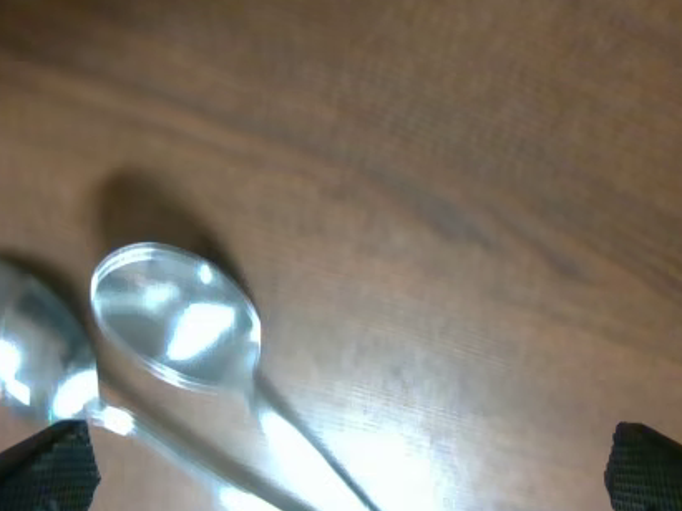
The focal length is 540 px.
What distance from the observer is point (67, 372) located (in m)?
0.185

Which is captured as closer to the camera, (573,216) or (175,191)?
(175,191)

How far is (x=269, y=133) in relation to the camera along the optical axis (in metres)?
0.179

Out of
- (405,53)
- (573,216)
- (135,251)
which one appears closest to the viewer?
(135,251)

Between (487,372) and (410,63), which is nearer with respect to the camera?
(410,63)

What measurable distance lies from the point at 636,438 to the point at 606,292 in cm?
13.6

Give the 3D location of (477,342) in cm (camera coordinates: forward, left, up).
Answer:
(20.6, -5.2, -3.3)

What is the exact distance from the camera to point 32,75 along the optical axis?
0.541 feet

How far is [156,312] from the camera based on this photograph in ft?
0.554

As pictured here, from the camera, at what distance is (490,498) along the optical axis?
22.4 cm

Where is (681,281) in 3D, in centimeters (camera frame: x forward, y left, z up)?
(21.3, -13.6, -1.0)

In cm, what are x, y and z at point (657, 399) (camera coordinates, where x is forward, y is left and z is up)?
(22.4, -13.3, -6.0)

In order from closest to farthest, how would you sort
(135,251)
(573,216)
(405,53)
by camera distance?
(135,251)
(405,53)
(573,216)

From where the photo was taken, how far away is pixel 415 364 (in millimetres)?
205

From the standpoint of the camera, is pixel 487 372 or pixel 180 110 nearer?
pixel 180 110

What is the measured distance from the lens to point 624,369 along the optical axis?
218 millimetres

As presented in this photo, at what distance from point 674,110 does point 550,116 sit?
1.94 inches

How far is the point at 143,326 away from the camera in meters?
0.171

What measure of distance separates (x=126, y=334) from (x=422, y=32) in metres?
0.138

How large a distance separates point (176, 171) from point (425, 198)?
0.085m

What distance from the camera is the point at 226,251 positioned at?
18.5cm

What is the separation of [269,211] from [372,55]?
6.2 cm

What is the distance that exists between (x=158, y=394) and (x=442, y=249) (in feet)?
0.376
